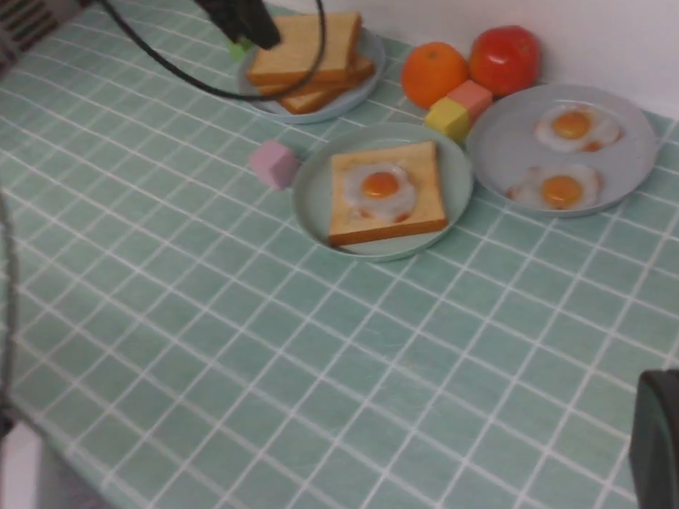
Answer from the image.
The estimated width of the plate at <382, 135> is 18.4 cm.
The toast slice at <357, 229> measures 10.9 cm across.
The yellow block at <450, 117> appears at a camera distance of 68.9 cm.
